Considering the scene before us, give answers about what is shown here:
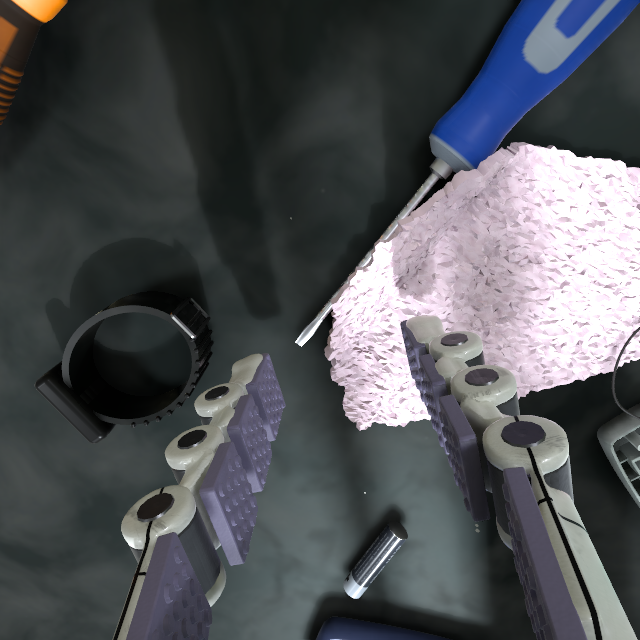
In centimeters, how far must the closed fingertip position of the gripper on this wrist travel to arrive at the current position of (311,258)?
5.6

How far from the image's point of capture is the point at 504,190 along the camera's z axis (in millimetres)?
163

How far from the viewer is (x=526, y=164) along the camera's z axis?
0.526 feet

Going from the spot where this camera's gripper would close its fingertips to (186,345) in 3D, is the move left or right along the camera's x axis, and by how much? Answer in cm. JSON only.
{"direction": "left", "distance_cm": 6.3}

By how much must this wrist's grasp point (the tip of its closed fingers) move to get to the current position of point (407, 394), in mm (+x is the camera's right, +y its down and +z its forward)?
(30, 9, 44)

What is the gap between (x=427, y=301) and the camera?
17.7 cm

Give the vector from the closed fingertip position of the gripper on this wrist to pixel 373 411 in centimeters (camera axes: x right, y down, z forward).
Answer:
(1.6, 1.7, 4.8)

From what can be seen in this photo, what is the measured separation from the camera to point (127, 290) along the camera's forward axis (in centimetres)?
18.5

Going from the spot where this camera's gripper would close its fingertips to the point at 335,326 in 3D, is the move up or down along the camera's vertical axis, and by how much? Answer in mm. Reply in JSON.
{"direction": "up", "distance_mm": 20}

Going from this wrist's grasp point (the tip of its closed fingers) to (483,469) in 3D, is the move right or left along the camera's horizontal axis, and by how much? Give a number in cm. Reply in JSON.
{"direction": "right", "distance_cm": 3.0}

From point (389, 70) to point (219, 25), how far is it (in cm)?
5.9

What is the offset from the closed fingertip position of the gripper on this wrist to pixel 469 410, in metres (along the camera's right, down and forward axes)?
(0.026, -0.002, -0.047)

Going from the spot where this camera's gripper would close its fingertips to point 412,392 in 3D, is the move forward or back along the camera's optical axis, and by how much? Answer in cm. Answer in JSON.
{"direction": "forward", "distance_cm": 4.4}

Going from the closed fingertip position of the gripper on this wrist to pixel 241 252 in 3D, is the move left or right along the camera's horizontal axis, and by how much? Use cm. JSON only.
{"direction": "left", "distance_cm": 3.7}

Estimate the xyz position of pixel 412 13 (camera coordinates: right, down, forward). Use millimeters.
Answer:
(30, -100, 150)

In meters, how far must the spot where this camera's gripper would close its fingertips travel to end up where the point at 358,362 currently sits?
0.042

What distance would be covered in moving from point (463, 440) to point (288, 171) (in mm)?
116

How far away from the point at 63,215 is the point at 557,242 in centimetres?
18.7

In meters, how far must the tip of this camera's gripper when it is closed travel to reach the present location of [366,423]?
0.055

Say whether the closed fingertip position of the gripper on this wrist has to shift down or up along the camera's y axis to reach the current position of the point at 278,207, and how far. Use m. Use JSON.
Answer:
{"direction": "up", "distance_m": 0.065}
